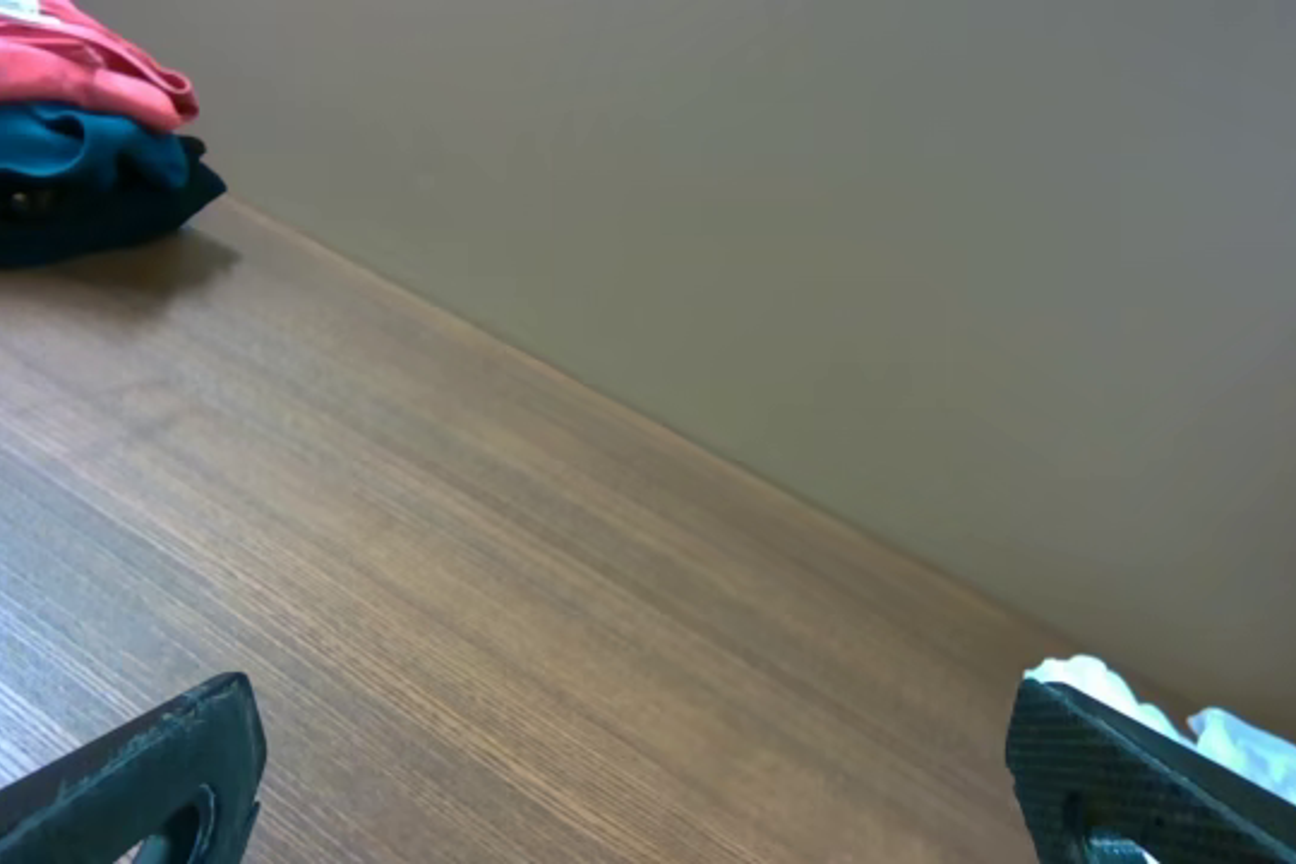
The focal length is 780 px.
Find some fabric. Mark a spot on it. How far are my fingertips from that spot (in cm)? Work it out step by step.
Where the fingertips would meet: at (651, 715), depth ≈ 9.5 cm
Fabric: at (27, 140), depth ≈ 45.1 cm
Forward = object depth − fingertip depth = 45.1 − 9.5 = 35.6 cm
Right of the fingertips ≈ -36.6 cm
Down from the fingertips ≈ -20.4 cm
Straight-line distance = √(forward² + right² + down²) = √(35.6² + (-36.6)² + (-20.4)²) = 55.0 cm
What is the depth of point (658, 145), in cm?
58.6
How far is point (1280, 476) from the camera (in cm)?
50.8
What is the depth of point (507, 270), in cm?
66.8
